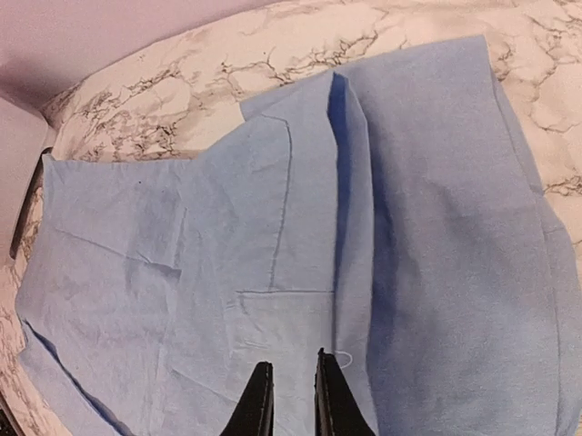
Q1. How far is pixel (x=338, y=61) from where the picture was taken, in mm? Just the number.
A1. 216

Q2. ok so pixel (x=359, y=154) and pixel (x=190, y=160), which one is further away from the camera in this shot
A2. pixel (x=190, y=160)

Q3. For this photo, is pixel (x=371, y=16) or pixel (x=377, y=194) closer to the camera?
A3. pixel (x=377, y=194)

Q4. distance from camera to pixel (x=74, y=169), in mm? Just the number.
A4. 336

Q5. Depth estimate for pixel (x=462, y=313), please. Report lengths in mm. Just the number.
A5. 146

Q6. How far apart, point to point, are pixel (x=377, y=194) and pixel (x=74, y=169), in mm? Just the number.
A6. 363

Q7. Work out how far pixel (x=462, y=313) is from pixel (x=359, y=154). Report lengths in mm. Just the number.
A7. 108

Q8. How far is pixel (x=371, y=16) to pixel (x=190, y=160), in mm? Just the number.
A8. 191

